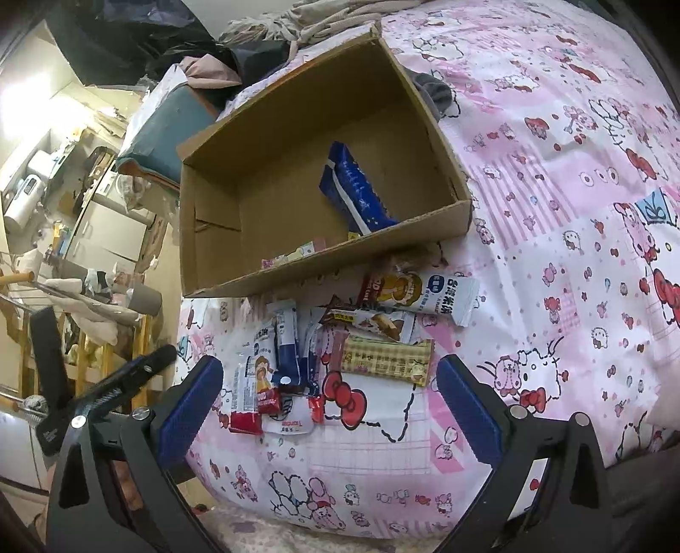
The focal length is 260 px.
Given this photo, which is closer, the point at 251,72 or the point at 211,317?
the point at 211,317

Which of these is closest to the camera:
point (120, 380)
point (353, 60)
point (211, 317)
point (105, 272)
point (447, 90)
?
point (120, 380)

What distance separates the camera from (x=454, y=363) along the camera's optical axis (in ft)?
0.319

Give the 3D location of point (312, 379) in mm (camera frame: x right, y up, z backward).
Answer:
(-16, -92, -238)

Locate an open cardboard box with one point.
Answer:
(323, 265)

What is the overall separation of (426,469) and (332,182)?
268 mm

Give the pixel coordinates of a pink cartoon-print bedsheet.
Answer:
(552, 212)

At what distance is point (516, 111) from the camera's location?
19.3 cm

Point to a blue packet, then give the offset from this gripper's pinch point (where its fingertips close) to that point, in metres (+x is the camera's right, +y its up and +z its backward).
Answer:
(356,191), offset (0.023, 0.116, -0.089)

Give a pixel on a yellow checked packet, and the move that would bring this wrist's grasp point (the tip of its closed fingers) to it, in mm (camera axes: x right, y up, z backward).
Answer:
[386, 359], offset (46, -26, -75)

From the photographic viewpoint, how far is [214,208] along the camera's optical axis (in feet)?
1.044

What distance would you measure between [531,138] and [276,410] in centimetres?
38.6

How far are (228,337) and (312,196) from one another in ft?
0.697

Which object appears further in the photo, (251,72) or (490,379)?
(251,72)

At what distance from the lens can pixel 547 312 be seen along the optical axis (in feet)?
0.493

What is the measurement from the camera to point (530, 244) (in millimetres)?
170

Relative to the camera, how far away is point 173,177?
1.771 feet

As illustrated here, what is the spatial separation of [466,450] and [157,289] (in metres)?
2.058

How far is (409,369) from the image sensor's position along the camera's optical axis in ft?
0.632

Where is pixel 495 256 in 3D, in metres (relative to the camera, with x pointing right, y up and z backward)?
(0.142, 0.023, -0.190)

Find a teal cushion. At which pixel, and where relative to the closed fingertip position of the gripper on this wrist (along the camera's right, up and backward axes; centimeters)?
(166, 127), offset (-45.4, 47.0, -40.1)

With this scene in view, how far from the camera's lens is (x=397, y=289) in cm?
21.7

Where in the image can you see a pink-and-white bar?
[293,255]
